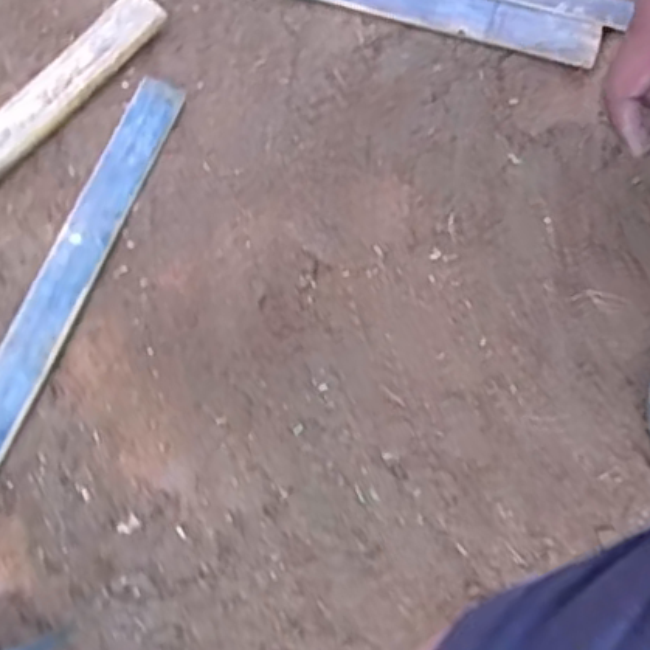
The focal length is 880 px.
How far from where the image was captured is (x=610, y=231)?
58.4 centimetres

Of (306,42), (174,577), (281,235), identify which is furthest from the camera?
(306,42)

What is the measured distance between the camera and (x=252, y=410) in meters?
0.521

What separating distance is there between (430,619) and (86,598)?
186mm

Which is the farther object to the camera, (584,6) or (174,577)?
(584,6)

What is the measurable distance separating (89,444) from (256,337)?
117 millimetres

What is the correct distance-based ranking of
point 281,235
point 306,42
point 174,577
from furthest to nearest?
point 306,42 → point 281,235 → point 174,577

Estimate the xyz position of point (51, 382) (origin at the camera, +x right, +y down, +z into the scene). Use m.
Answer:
(-0.162, 0.034, 0.520)

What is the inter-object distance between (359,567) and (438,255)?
0.200 metres

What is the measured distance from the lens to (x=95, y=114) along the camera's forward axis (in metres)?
0.584

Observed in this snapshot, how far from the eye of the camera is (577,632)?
0.172m

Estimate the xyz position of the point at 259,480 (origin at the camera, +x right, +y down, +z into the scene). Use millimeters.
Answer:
(-37, 88, 510)

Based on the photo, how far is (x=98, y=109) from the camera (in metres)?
0.585

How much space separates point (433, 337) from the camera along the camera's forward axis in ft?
1.814

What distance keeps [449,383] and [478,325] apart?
0.044 m

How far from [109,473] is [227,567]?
0.275 ft

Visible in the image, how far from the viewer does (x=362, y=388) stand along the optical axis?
0.534m

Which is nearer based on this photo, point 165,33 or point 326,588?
point 326,588

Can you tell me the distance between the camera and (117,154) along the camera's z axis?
567mm

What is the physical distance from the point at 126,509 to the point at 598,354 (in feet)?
0.971

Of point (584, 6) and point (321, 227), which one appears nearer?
point (321, 227)

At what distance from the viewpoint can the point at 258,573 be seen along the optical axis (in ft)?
1.625

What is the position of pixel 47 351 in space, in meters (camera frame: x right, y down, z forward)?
(-0.165, 0.016, 0.518)
